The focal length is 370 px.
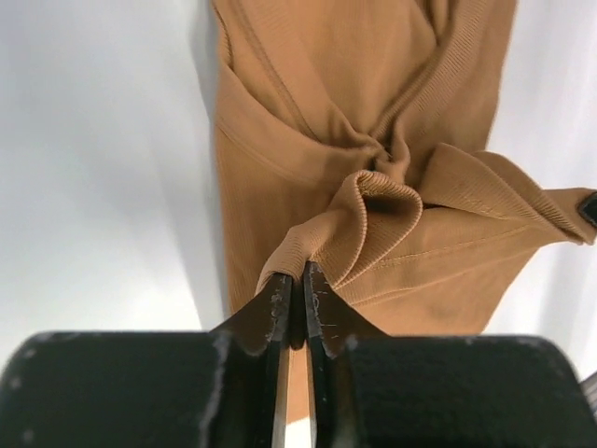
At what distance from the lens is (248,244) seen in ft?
0.592

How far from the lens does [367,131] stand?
19.1 centimetres

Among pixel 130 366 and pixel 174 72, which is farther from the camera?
pixel 174 72

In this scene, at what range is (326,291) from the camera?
107 millimetres

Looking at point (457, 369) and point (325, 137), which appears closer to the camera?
point (457, 369)

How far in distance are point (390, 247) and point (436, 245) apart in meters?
0.041

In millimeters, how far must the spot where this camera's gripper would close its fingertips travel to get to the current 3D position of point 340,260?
19

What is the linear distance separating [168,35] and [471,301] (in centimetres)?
22.8

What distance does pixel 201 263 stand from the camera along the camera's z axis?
0.595 ft

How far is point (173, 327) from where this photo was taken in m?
0.185

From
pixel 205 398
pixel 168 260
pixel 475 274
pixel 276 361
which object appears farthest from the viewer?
pixel 475 274

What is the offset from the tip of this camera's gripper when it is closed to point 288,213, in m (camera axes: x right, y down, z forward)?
(-0.003, -0.023, 0.033)

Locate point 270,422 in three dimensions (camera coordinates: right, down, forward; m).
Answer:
(-0.005, 0.036, 0.066)

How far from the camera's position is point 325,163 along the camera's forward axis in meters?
0.179

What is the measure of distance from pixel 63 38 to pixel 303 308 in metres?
0.125

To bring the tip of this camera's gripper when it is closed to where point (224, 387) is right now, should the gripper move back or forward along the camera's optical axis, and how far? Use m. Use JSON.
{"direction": "back", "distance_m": 0.113}

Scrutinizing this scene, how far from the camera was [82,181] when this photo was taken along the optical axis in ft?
0.478

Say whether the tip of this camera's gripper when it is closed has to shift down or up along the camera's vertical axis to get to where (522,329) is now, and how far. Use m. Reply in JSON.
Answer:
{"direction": "down", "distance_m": 0.090}

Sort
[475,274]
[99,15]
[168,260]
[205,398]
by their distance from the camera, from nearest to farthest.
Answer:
1. [205,398]
2. [99,15]
3. [168,260]
4. [475,274]

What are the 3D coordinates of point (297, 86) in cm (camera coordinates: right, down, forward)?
(-0.1, -6.2, 16.5)

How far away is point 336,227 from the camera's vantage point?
154 mm

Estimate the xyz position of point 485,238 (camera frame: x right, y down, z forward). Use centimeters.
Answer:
(10.1, 0.8, 19.6)

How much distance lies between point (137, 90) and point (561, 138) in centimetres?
31.7

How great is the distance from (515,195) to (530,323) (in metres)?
0.265

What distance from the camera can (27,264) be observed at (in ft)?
0.476

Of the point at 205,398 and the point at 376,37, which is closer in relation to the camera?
the point at 205,398

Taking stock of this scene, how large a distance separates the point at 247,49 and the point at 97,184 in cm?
8.3
